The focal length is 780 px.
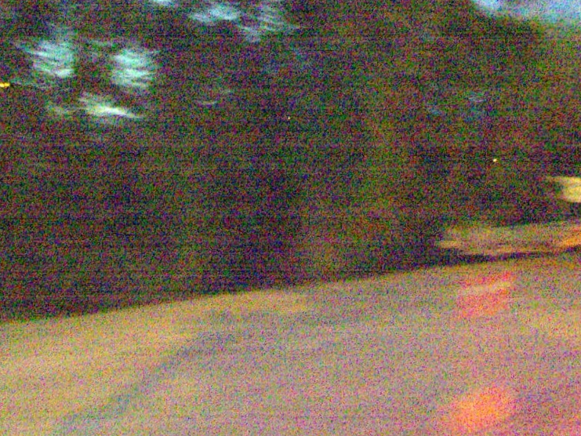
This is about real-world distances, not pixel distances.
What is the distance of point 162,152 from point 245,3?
3.54m

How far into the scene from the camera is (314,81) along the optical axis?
524 inches

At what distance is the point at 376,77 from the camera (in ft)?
39.1

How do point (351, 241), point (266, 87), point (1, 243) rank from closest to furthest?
point (1, 243) < point (351, 241) < point (266, 87)

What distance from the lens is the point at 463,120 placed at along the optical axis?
1612cm

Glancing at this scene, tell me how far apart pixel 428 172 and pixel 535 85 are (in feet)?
7.71

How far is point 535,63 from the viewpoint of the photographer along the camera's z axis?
14159 millimetres

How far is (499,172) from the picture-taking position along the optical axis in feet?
50.1

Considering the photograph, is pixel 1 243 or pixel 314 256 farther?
pixel 314 256

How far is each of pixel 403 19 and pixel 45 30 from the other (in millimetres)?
6087

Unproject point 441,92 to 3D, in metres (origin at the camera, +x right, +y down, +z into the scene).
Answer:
(2.57, -2.08, 13.63)

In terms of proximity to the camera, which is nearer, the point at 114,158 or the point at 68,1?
the point at 68,1

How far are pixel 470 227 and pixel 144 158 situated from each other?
5462 millimetres

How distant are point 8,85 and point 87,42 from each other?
1.35m

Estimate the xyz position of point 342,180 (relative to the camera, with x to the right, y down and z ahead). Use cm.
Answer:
(86, -61, 1329)

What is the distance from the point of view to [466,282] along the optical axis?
1055cm

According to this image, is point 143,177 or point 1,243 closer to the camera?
point 1,243

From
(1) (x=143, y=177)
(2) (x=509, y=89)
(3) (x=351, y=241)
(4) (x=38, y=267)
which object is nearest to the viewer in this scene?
(4) (x=38, y=267)

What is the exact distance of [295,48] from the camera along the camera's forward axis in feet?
45.5

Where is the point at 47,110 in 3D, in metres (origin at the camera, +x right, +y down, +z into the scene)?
(-3.83, -1.61, 11.87)

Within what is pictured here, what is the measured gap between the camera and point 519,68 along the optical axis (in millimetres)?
14245

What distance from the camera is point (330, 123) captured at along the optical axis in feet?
42.7

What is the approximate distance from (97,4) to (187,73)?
6.15 feet
